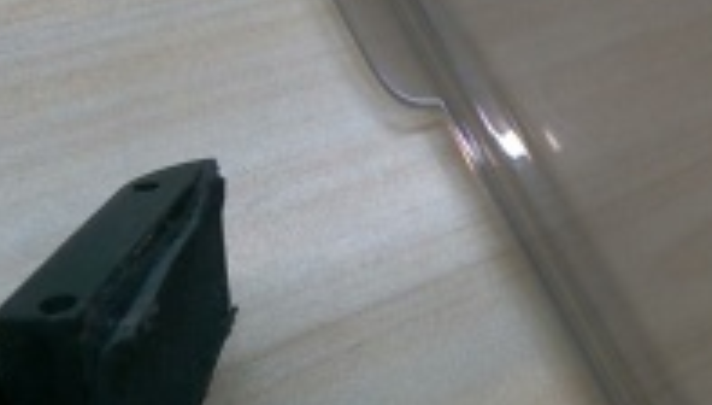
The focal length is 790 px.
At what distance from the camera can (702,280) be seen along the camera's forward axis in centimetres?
15.7

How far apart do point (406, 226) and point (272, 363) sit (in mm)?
35

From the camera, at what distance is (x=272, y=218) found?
5.79 inches

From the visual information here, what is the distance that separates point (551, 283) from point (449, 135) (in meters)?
0.036

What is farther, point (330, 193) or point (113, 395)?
point (330, 193)

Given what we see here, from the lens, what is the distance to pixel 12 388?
0.067 metres

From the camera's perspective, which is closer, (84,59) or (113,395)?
(113,395)

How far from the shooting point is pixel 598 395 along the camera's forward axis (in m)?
0.147

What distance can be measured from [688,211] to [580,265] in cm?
2.9

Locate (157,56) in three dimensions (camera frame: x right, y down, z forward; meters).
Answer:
(-0.038, -0.028, 0.155)

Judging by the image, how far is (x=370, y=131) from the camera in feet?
0.513

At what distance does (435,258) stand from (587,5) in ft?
0.240

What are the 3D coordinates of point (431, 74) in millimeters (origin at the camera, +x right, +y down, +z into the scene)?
(16, -27, 162)

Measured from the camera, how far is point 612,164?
6.41 inches

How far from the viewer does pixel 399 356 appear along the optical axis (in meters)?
0.143

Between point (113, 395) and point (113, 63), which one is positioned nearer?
point (113, 395)

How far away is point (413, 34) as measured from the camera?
0.165 metres

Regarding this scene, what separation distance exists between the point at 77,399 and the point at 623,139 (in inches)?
5.16

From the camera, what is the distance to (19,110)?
0.148 metres

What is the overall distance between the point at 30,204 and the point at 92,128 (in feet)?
0.056

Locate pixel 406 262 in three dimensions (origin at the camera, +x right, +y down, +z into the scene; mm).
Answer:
(10, 11, 149)
